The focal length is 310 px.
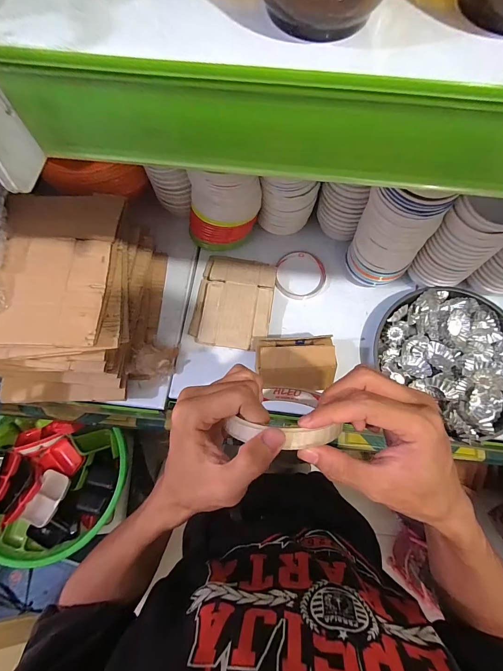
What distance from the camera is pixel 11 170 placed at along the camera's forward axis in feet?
0.51

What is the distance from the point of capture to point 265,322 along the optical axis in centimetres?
44.7

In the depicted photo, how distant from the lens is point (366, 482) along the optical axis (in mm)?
190

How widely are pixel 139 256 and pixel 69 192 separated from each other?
11.0cm

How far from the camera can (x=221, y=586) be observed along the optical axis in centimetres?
28.4

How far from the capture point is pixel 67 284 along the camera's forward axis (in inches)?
14.09

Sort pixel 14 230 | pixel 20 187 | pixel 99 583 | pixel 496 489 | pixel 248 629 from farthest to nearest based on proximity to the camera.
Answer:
pixel 496 489
pixel 14 230
pixel 99 583
pixel 248 629
pixel 20 187

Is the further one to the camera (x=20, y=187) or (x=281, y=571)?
(x=281, y=571)

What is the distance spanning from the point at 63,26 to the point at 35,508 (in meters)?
0.79

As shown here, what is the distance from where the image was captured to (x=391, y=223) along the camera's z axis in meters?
0.36

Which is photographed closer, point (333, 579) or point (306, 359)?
point (333, 579)

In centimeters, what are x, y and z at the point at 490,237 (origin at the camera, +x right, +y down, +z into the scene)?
(27.4, -11.2, 33.9)

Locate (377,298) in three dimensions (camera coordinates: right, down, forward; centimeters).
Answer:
(20.3, -5.9, 48.1)

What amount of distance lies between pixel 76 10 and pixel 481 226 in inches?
15.18

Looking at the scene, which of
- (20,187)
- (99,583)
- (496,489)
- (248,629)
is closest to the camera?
(20,187)

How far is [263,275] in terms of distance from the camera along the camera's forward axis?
47.3cm

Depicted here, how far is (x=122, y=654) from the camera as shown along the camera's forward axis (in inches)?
9.07

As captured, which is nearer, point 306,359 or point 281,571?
point 281,571

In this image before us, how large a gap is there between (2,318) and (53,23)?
30.3 cm

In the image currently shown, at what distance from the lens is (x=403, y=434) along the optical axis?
0.18 m

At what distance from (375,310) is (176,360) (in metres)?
0.32

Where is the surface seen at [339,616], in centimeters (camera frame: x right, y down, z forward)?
(7.3, 23.1, 24.3)

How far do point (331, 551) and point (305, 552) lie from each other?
1.35 inches
